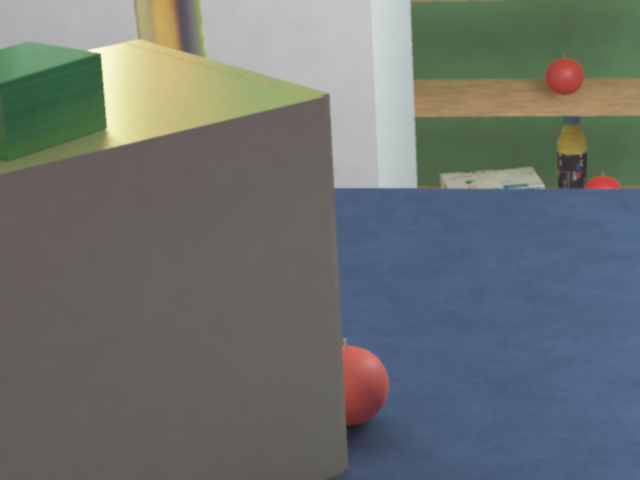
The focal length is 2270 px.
So how far away from us is the spot at x=339, y=270 in this picture?

The z-distance from the camera to the spot at x=339, y=270 is 2.34 meters.

So how far away from us is the box at x=48, y=97 in this picture?

The z-distance from the camera to the box at x=48, y=97 is 1.64 meters.

So how far away from us is the spot at x=275, y=264 in this picture?

The z-distance from the camera to the spot at x=275, y=264 is 1.76 meters.

So how far away from us is the spot at x=57, y=413 in this picture?

The z-distance from the camera to the spot at x=57, y=413 is 1.67 meters.

So how far away from us is the spot at x=66, y=477 in this picture?

The z-distance from the camera to the spot at x=66, y=477 is 1.69 meters.

So how far away from us is the spot at x=531, y=367 in this picture?

The z-distance from the camera to the spot at x=531, y=367 is 2.06 meters.

Q: distance between the box at x=48, y=97 and the spot at x=57, y=413?

Between the box at x=48, y=97 and the spot at x=57, y=413, the distance is 0.23 meters.

Need depth of the spot at x=13, y=36 from the camera.

In camera coordinates, the spot at x=13, y=36 has a depth of 3.29 meters.

